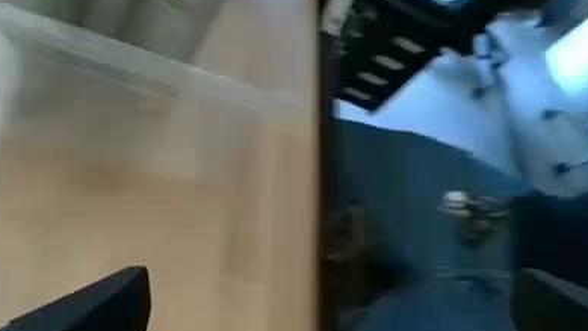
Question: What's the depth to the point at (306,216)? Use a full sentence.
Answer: From the lens, the point at (306,216) is about 50.4 cm away.

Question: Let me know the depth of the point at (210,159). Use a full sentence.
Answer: Relative to the camera, the point at (210,159) sits at a depth of 48.1 cm.

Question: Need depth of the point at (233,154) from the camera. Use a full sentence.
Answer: The camera's distance to the point at (233,154) comes out to 50.0 cm.

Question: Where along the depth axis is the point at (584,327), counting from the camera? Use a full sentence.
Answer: The camera is separated from the point at (584,327) by 8.2 cm.

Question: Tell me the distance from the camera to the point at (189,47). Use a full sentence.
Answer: From where the picture was taken, the point at (189,47) is about 38.0 cm away.

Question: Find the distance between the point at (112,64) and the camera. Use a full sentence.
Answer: The distance between the lens and the point at (112,64) is 34.2 cm.

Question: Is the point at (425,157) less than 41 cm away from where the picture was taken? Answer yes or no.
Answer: No

